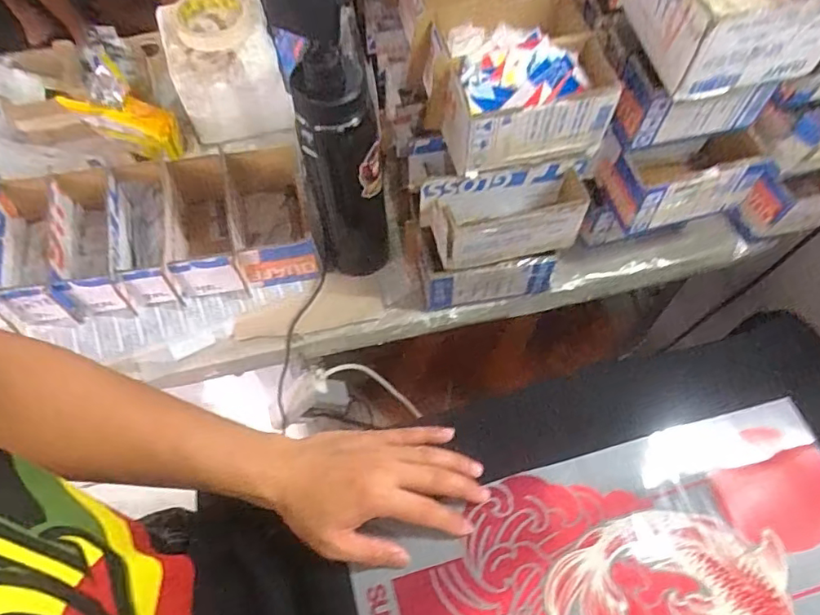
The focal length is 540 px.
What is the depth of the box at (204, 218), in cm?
67.2
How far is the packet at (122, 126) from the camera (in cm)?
71.0
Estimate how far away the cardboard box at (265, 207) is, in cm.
68.2
